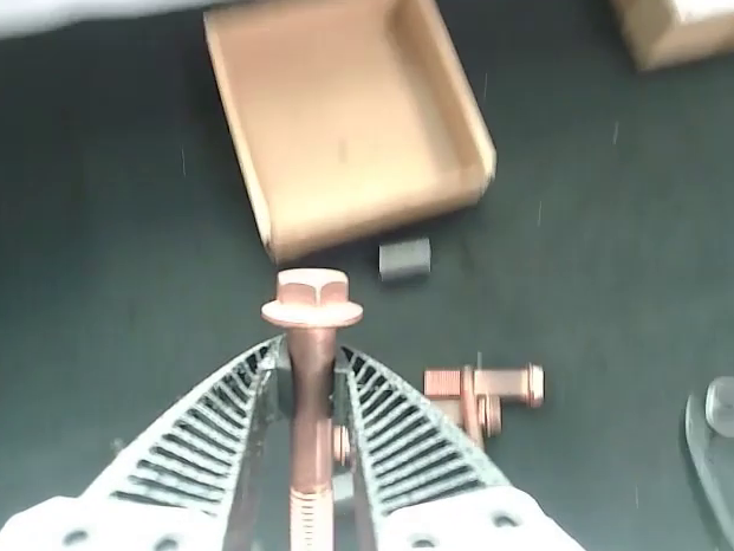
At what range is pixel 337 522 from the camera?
0.314m

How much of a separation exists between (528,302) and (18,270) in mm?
334

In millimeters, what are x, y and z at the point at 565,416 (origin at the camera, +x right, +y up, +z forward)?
(124, -89, 343)

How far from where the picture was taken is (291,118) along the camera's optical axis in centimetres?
38.4

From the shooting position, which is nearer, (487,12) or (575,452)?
(575,452)

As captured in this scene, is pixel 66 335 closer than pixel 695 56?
Yes

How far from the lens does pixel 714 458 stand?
342 mm

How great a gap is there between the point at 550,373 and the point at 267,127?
10.02 inches

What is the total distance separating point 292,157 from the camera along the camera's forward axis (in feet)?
1.234

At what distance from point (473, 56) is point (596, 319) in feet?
0.702

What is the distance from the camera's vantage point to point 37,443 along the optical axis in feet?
1.041

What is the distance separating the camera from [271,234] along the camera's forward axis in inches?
13.23

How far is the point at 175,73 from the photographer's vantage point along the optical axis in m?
0.390

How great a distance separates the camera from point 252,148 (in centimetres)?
37.6

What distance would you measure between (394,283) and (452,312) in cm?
4.3

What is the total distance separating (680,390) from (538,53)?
261mm

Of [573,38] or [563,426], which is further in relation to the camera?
[573,38]

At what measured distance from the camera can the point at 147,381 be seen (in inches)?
13.03

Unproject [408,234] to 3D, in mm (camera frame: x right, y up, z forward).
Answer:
(28, 28, 367)

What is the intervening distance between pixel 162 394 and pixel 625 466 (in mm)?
289

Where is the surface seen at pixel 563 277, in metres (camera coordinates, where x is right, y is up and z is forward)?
(0.132, -0.001, 0.366)
